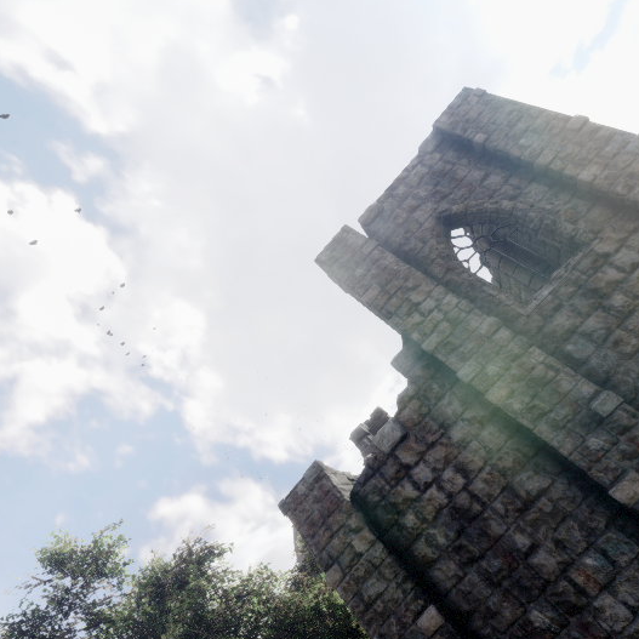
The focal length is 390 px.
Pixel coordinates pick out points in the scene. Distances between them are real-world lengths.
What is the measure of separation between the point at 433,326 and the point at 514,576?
15.6 feet

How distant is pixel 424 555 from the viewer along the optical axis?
6971 mm

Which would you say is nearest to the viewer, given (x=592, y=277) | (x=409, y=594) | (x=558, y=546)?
(x=558, y=546)

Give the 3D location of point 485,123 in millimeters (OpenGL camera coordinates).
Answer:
(4099, 4758, -9733)

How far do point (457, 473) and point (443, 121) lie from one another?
8682 millimetres

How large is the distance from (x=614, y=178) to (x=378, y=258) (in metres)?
4.93

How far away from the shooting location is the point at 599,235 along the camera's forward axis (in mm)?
7764

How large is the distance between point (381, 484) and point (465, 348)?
3.29 metres

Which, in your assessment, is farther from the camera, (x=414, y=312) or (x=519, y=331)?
(x=414, y=312)

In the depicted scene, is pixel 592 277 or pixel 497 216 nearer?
pixel 592 277

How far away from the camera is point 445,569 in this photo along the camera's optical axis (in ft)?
22.1

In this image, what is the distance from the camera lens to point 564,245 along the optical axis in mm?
8294

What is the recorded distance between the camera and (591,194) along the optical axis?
8.17 meters

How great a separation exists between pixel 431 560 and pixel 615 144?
9030 millimetres

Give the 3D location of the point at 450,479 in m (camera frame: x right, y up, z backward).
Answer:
(2.56, -3.11, -7.26)

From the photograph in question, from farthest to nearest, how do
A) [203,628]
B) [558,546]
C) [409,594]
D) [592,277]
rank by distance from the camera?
[203,628], [592,277], [409,594], [558,546]

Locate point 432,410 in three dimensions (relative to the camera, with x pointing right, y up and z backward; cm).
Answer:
(238, -192, -793)

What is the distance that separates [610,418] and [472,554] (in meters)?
3.33

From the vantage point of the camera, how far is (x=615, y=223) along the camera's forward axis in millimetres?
7723

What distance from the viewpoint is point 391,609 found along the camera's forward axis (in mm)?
6666

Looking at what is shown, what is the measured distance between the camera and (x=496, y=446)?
7.11 metres

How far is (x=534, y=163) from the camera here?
28.6 feet

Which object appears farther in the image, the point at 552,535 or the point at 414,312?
the point at 414,312
